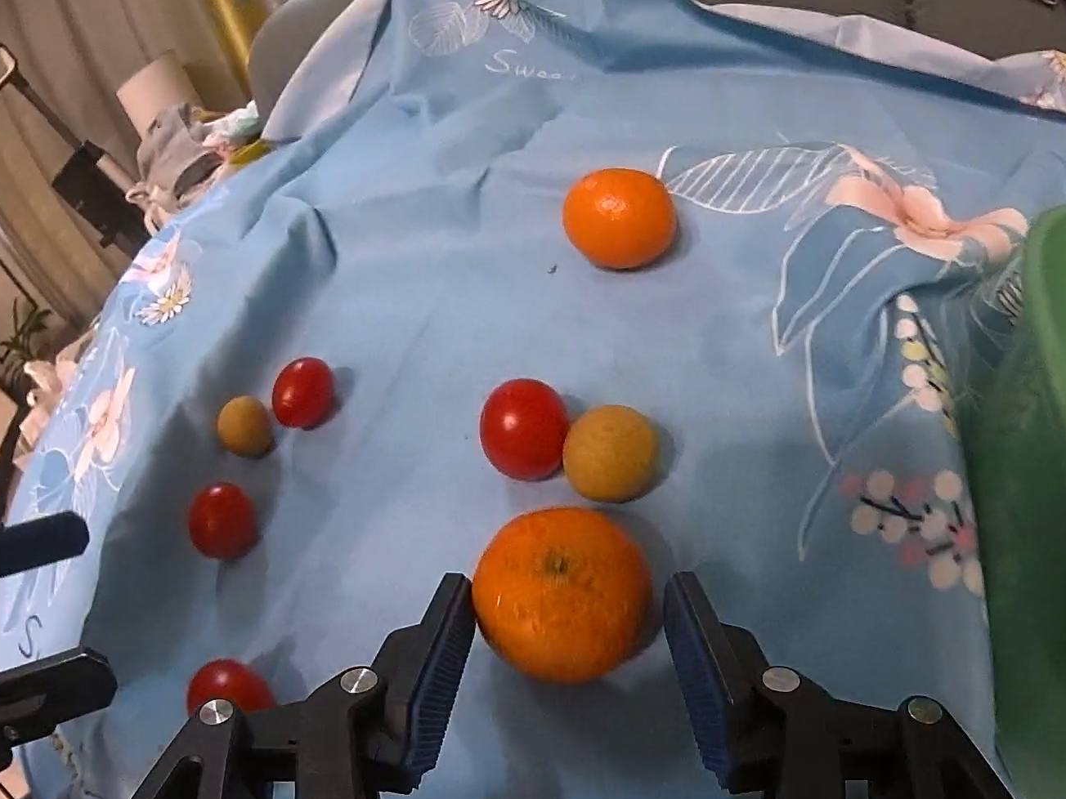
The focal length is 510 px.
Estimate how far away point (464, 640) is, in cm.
10.5
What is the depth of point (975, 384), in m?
0.111
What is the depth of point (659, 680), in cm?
11.5
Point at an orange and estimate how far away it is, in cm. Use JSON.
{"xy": [560, 582], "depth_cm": 10.2}
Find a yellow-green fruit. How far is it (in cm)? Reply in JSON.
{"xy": [610, 453], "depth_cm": 13.3}
